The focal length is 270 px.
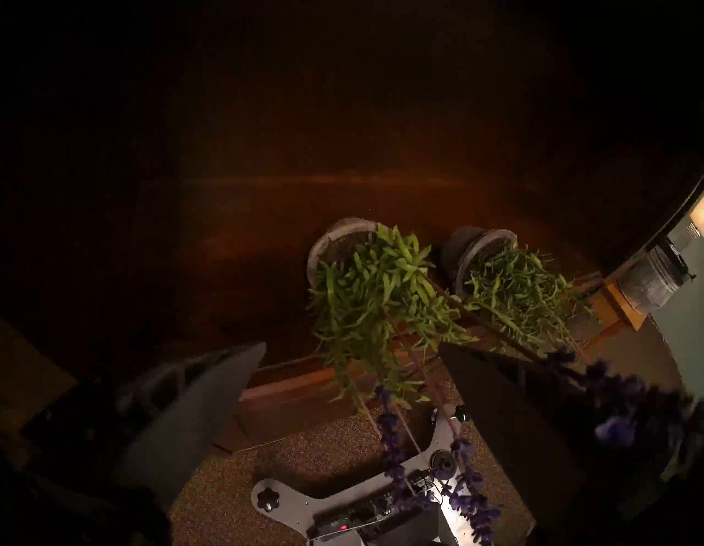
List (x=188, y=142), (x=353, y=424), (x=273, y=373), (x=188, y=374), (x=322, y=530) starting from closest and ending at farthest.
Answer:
1. (x=188, y=374)
2. (x=273, y=373)
3. (x=188, y=142)
4. (x=322, y=530)
5. (x=353, y=424)

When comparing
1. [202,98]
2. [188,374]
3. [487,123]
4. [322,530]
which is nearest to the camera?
[188,374]

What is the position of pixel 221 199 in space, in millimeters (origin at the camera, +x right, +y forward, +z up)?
(-171, 341, 96)

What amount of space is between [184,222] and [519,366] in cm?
34.9

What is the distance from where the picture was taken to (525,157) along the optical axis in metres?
0.563

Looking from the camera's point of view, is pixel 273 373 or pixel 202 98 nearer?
pixel 273 373

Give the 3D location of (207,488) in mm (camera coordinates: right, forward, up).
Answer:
(-426, 670, -646)

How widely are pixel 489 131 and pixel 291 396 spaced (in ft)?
1.789

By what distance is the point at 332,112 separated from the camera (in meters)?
0.350

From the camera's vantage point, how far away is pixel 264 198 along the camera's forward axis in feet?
1.200

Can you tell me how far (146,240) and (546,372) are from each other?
1.168 ft

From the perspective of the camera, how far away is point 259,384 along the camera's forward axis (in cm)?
22.8

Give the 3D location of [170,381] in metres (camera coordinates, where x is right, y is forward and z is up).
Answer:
(-0.052, 0.071, -0.032)

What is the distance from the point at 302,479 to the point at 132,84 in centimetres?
101.1

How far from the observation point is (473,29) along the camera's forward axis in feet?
0.984

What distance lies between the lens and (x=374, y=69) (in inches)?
12.57

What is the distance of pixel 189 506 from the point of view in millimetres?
621

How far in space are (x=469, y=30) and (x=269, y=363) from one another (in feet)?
1.563

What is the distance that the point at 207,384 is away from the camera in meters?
0.077

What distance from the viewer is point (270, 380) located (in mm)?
232

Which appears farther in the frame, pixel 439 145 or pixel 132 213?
pixel 439 145

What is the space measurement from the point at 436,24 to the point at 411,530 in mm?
1078

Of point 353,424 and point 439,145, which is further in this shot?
point 353,424
